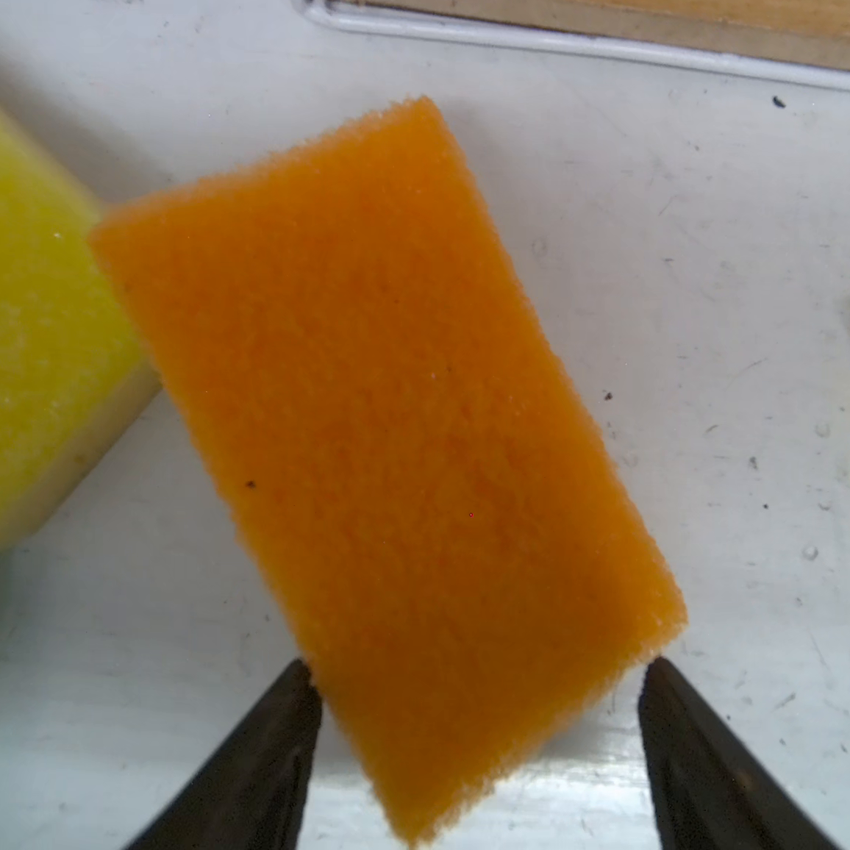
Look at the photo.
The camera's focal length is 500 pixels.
1. is the robot hand on the right or left of the orange sponge at pixel (398, 440) in this shot?
A: left
B: right
B
2. Which vertical direction in the image should the gripper move in to avoid contact with the orange sponge at pixel (398, 440)?
A: up
B: down
B
3. Does moving the gripper forward 30 mm result in the fingertips passing the orange sponge at pixel (398, 440)?
A: No
B: Yes
B
